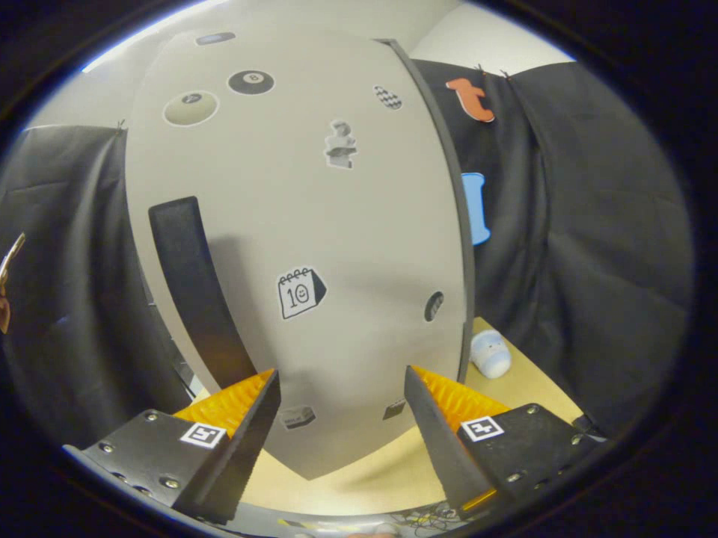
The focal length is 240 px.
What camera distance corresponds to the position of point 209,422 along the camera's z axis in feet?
0.216

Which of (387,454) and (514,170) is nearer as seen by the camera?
(387,454)

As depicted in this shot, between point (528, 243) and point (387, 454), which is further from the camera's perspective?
point (528, 243)

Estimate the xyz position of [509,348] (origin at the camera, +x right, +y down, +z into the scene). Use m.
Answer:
(0.564, 0.327, 0.738)

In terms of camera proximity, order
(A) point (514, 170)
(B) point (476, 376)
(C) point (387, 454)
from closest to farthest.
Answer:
(C) point (387, 454)
(B) point (476, 376)
(A) point (514, 170)

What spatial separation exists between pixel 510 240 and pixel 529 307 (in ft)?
1.538

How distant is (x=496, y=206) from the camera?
0.938 m

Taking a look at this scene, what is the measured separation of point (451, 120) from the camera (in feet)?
2.623

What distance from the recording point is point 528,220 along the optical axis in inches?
37.63

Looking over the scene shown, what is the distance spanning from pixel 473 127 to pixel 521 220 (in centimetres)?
53.7

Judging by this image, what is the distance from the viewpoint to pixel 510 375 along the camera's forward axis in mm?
610

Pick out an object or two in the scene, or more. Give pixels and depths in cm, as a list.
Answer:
- wooden table (531,396): 49.9 cm

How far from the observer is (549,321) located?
0.997m

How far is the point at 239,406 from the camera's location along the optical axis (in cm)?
8.5

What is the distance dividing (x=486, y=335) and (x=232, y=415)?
873mm

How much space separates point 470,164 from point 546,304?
90.3cm

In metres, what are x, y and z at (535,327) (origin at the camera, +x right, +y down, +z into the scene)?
(1.029, 0.369, 1.105)

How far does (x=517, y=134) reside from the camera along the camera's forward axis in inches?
32.69
